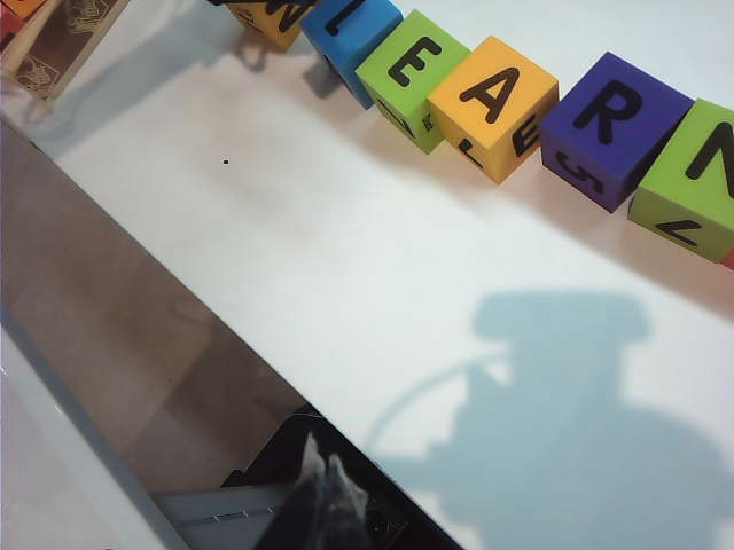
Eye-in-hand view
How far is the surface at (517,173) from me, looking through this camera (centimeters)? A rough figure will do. 32 centimeters
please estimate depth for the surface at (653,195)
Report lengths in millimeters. 246 millimeters
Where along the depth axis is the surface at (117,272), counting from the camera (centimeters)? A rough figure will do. 157 centimeters
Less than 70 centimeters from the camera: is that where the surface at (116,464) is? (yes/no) yes
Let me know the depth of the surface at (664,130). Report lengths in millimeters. 247 millimeters
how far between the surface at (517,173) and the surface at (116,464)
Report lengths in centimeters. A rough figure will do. 35 centimeters
